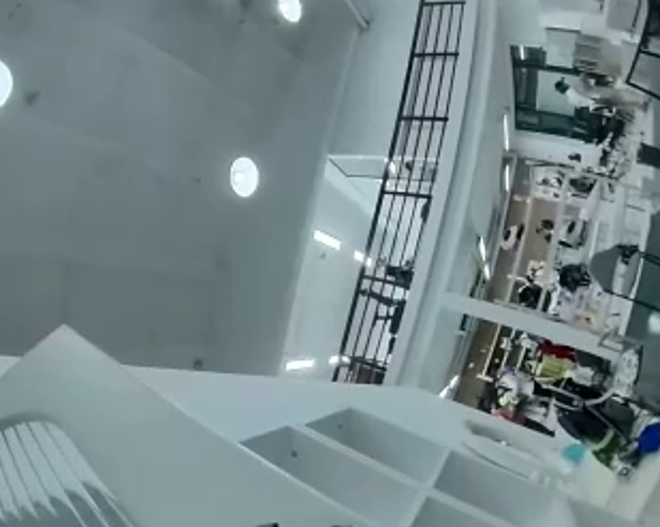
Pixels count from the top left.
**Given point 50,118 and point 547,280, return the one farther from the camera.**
Point 547,280

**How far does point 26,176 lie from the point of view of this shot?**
2.99 meters

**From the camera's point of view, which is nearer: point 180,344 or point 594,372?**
Point 594,372

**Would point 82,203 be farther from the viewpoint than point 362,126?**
Nope

